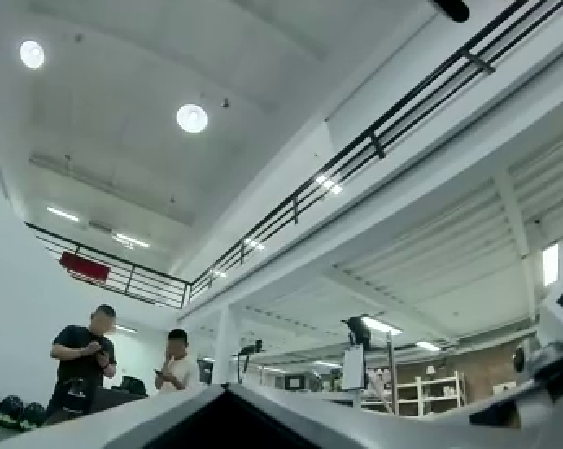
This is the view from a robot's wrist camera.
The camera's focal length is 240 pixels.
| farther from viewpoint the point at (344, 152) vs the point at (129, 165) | point at (129, 165) |
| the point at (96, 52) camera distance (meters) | 3.34 |
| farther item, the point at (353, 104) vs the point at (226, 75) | point at (226, 75) |
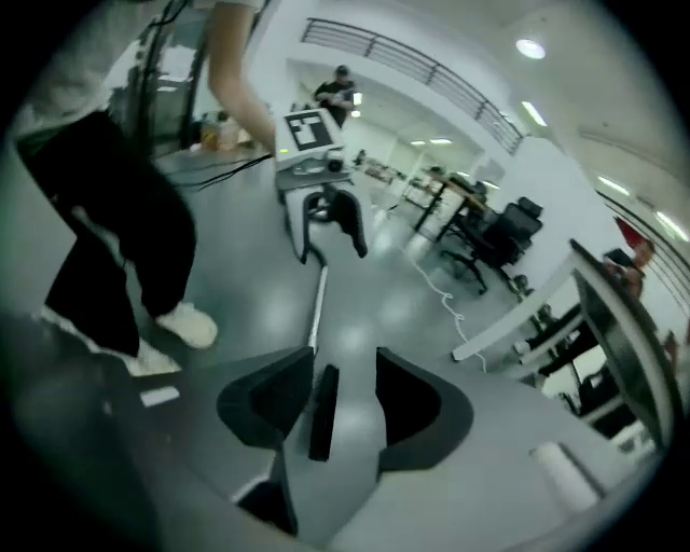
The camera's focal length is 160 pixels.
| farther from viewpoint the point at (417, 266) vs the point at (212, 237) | point at (417, 266) |
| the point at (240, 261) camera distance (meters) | 0.69 |
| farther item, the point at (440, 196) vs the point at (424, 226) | point at (424, 226) |
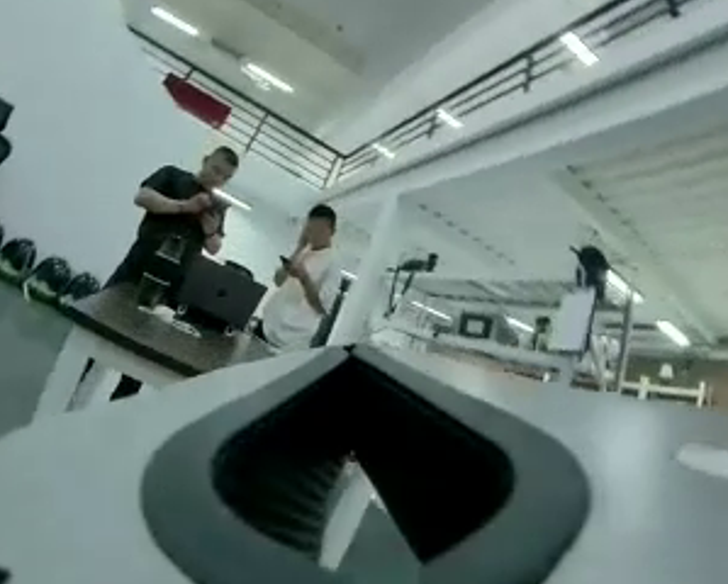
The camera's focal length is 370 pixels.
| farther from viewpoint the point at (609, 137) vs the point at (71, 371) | point at (609, 137) |
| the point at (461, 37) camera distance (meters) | 3.82 |
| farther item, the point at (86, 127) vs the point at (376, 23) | point at (376, 23) |
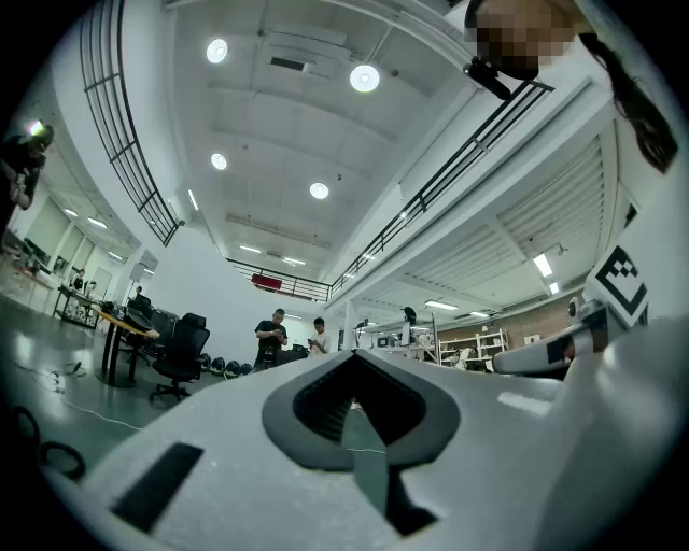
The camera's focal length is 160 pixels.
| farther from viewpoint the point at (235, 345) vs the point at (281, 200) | point at (281, 200) |
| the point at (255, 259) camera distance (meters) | 8.77 |
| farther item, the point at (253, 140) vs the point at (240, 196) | point at (240, 196) |
